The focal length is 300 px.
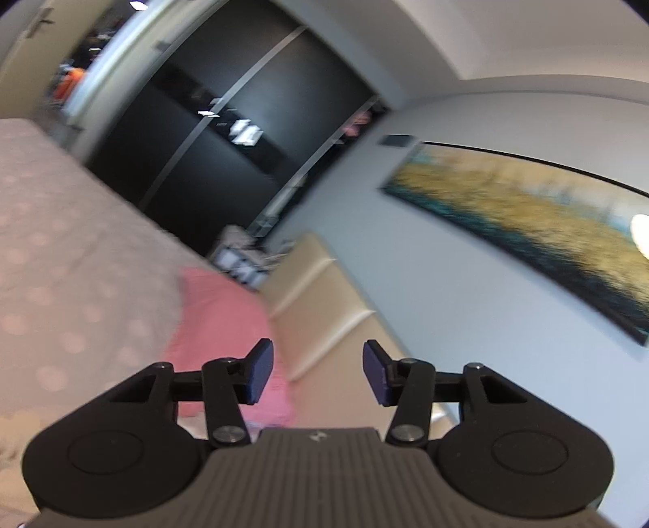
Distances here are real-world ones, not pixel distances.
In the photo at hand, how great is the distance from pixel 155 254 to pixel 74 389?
0.92 metres

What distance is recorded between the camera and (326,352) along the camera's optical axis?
3.534 ft

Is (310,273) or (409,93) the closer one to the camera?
(310,273)

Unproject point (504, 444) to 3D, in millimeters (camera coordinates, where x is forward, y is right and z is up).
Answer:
(48, 39, -36)

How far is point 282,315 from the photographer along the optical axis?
148.0 centimetres

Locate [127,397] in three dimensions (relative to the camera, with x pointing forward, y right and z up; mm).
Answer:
(70, -56, -36)

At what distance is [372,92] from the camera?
7.743ft

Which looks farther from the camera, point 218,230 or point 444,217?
point 218,230

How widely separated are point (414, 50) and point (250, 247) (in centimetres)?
186.3

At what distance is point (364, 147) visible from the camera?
2.36 m

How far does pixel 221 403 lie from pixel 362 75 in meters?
2.82

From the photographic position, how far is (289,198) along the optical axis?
8.517 feet

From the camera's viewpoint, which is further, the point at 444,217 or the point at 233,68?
the point at 233,68

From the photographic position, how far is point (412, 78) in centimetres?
198.7

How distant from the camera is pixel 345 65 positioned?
219.2cm

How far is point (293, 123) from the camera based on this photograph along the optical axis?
233.0 cm

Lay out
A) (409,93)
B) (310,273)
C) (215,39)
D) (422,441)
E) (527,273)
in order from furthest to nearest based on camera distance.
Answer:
(409,93) → (215,39) → (310,273) → (527,273) → (422,441)

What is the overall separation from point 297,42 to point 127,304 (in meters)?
2.38

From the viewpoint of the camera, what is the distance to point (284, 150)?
2409mm

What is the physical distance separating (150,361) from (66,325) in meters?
0.30

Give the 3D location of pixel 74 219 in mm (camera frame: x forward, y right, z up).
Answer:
(963, -1048, 229)

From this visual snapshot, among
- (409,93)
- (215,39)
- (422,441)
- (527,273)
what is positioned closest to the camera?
(422,441)

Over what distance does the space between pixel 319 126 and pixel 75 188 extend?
6.436 feet
